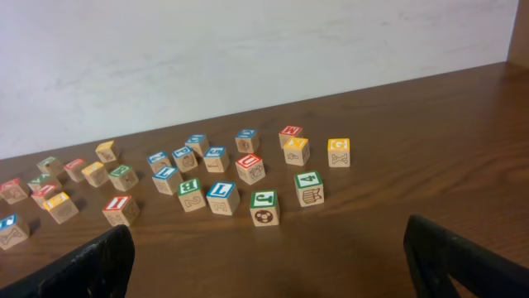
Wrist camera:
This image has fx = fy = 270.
[request] If the red-faced cube at (250, 166) and the yellow block at (339, 144) swapped places, would the red-faced cube at (250, 166) end up farther right in the picture?
[reply] yes
[request] If the photo were rotated 90 degrees counterclockwise, would the red-faced cube at (250, 166) appear below or above the yellow block at (339, 144)?
[reply] below
